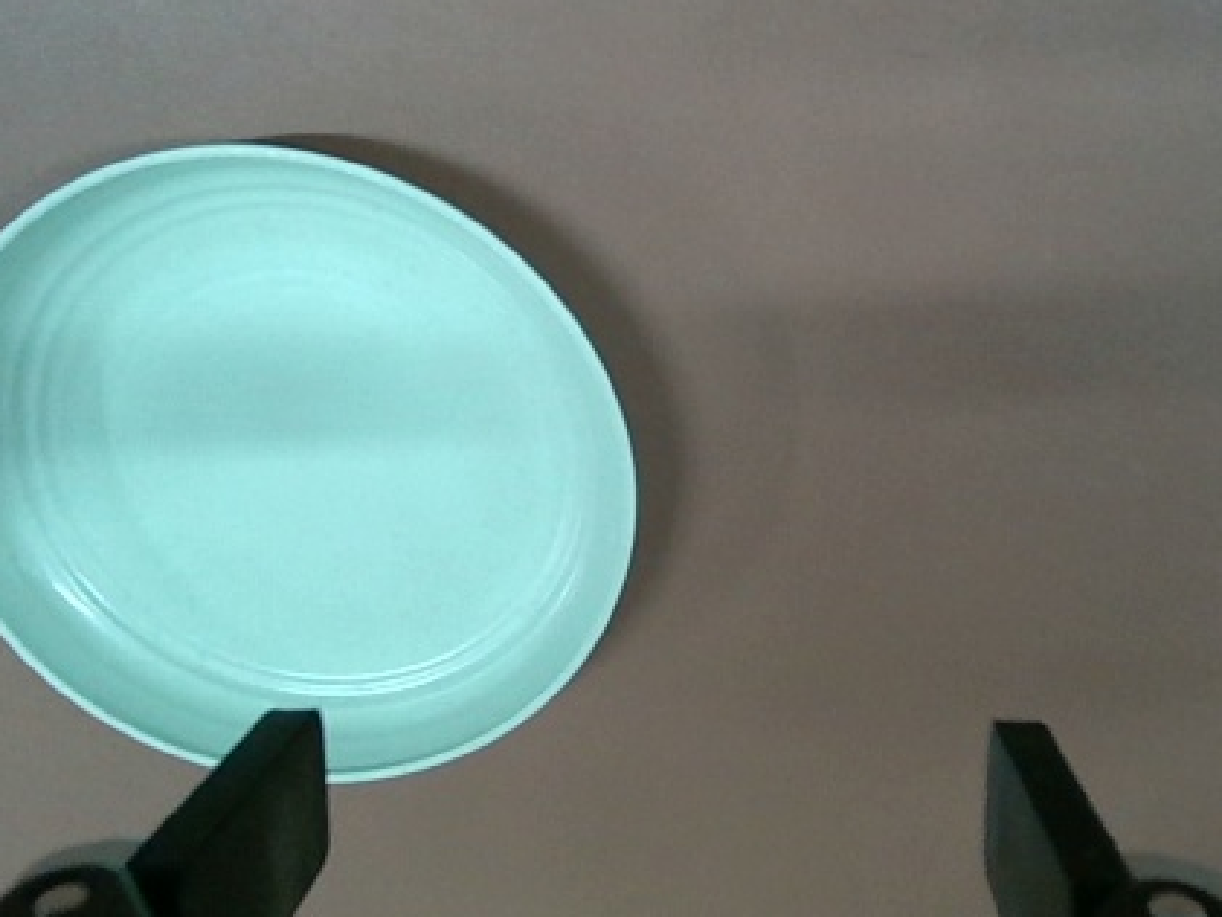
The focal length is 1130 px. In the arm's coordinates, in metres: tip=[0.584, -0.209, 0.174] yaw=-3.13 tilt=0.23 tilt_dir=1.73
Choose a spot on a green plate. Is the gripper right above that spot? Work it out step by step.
Green plate: at (283, 451)
Spot straight below the gripper: (671, 367)
Error right in the image ≈ -0.118 m
Error up in the image ≈ -0.021 m
Image right, in the arm's axes = (cos(yaw), sin(yaw)) = (cos(-3.13), sin(-3.13)) = (-1.000, -0.012)
Image up, in the arm's axes = (-sin(yaw), cos(yaw)) = (0.012, -1.000)
Move = error right · image right + error up · image up = -0.118 · (-1.000, -0.012) + (-0.021) · (0.012, -1.000) = (0.118, 0.022) m
Goal = tip + move = (0.584, -0.209) + (0.118, 0.022) = (0.702, -0.187) m
Length of the move = √(0.118² + 0.022²) = 0.120 m
Lined up (within 0.02 m)? 0.120 ≥ 0.02, so no
